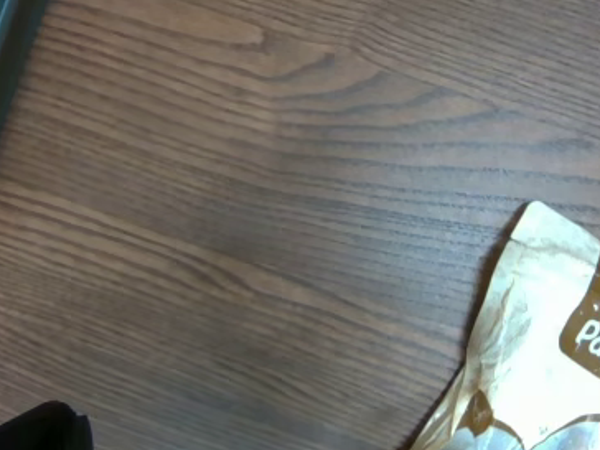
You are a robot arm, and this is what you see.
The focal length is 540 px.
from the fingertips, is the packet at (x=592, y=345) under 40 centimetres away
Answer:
Yes.
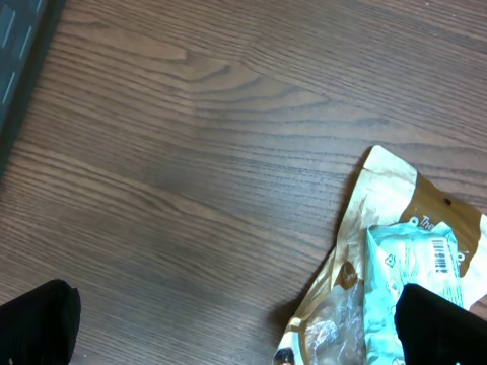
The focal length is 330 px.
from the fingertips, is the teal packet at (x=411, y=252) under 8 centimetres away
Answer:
No.
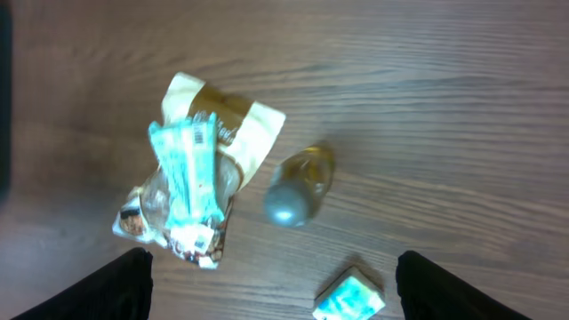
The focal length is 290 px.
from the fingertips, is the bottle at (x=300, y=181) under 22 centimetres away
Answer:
Yes.
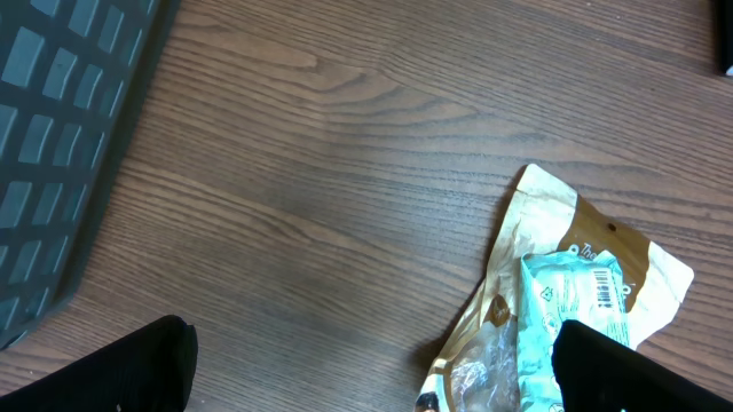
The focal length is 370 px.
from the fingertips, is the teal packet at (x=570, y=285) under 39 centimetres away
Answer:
Yes.
